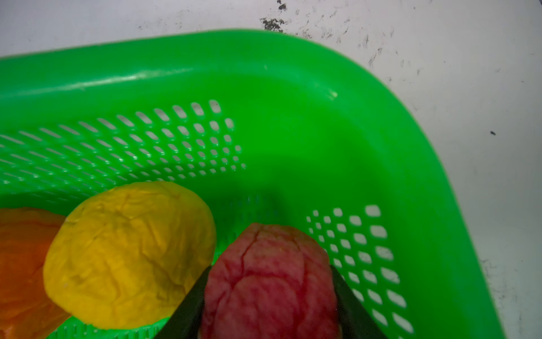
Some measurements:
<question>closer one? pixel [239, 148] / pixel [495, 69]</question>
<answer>Pixel [239, 148]</answer>
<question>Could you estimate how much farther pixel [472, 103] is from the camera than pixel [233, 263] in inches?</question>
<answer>Approximately 3.9 inches</answer>
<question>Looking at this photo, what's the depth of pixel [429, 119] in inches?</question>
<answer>Approximately 6.7 inches</answer>
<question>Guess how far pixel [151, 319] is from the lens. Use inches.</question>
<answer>Approximately 3.2 inches</answer>
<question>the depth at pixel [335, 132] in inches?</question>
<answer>Approximately 2.8 inches</answer>
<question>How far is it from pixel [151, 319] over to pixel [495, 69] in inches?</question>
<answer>Approximately 12.5 inches</answer>
